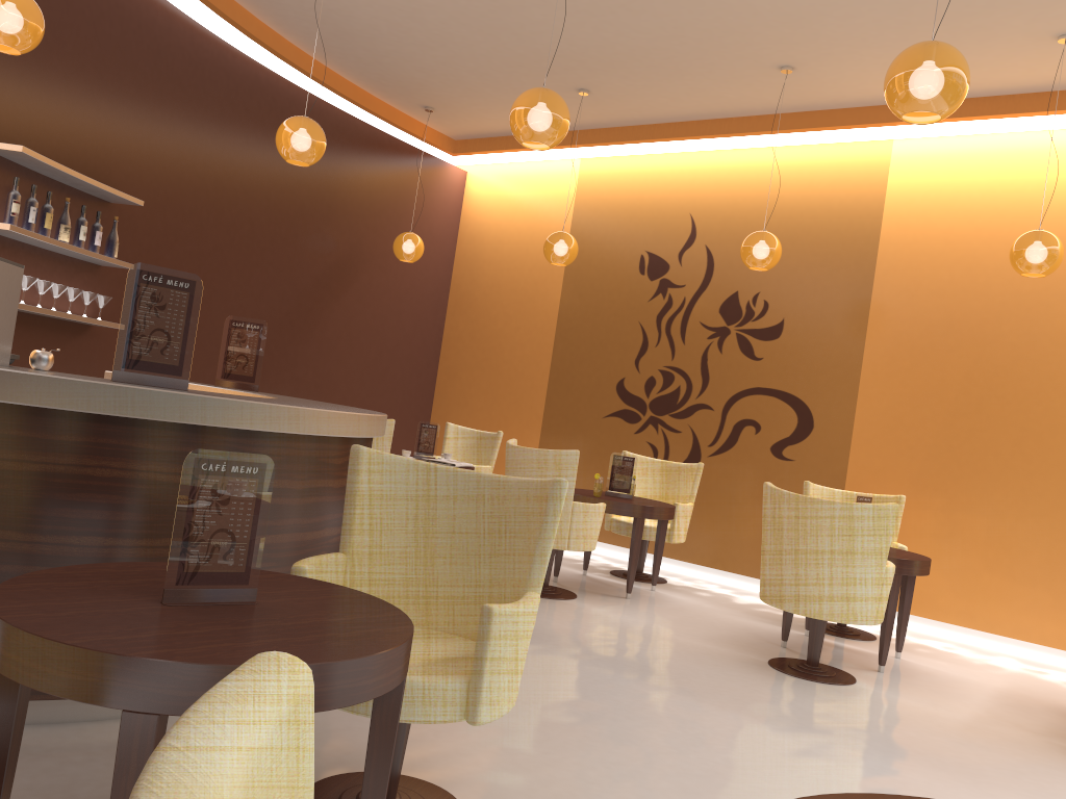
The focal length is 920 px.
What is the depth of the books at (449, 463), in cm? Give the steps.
Endpoints: (418, 459), (474, 469)
Real size ~ 48.4 cm
Size in the image = sqrt((474 - 418)**2 + (469 - 459)**2) = 57 px
Depth = focal length * real size / size in the image = 920 * 48.4 / 57 = 781.2 cm
